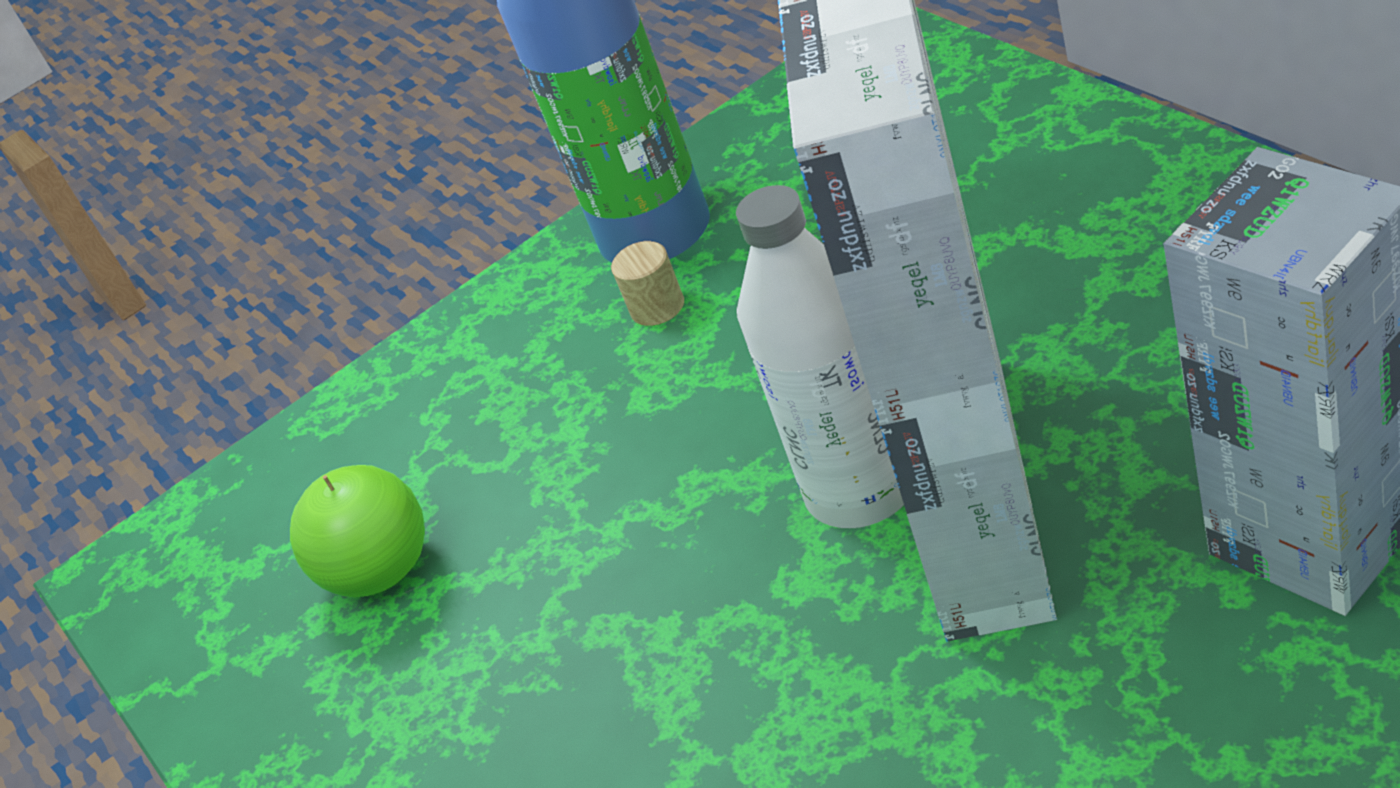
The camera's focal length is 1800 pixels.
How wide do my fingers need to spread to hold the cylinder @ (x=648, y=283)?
approximately 3.4 centimeters
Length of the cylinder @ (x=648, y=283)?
approximately 5.1 centimeters
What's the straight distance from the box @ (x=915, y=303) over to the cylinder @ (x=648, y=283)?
approximately 37.5 centimeters
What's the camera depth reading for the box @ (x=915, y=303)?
approximately 71.9 centimeters
